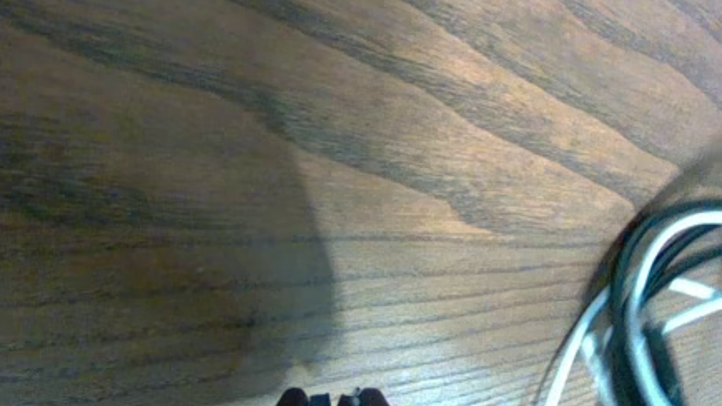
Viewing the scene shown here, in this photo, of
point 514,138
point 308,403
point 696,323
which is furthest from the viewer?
point 696,323

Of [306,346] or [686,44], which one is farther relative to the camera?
[686,44]

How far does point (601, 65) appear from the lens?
14.0 centimetres

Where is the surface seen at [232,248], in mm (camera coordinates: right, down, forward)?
(-21, 7, 87)

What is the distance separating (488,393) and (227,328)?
89 mm

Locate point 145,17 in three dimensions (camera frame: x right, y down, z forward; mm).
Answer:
(-28, -24, 70)

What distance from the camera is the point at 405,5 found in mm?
96

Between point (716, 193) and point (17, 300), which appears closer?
point (17, 300)

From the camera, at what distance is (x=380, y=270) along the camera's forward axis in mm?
110

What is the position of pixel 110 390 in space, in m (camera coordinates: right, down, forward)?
(-0.039, 0.029, 0.080)

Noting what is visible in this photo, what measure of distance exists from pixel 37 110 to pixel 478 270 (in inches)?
3.90

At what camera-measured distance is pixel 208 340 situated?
8.9 cm

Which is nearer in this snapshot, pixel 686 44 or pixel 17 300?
pixel 17 300

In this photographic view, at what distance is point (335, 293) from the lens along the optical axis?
0.341 ft

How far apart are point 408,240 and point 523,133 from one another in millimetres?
39

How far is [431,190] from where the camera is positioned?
0.113 m

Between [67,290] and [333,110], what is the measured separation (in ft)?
0.163

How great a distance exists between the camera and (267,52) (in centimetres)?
8.2

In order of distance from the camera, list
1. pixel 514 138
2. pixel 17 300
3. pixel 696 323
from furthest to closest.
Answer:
pixel 696 323
pixel 514 138
pixel 17 300

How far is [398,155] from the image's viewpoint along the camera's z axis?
105 millimetres

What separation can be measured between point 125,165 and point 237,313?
3.2cm

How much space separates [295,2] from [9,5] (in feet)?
0.126

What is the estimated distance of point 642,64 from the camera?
0.502 ft
